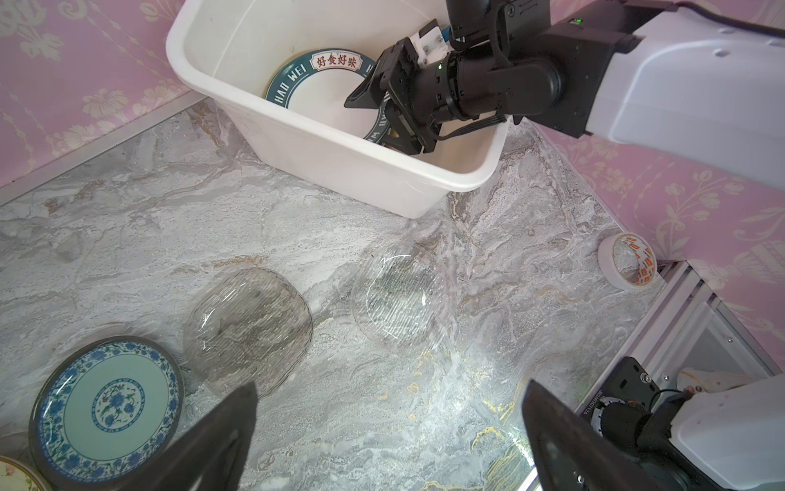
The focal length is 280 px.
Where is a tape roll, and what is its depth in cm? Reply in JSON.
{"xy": [629, 265], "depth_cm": 46.7}
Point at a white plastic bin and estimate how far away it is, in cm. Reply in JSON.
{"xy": [297, 127], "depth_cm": 25.0}
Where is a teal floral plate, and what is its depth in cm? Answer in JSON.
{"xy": [106, 404], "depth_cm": 32.5}
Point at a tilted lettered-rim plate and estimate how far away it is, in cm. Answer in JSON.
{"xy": [314, 89], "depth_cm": 41.3}
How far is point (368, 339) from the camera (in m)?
0.390
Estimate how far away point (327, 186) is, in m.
0.414
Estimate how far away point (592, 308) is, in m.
0.455
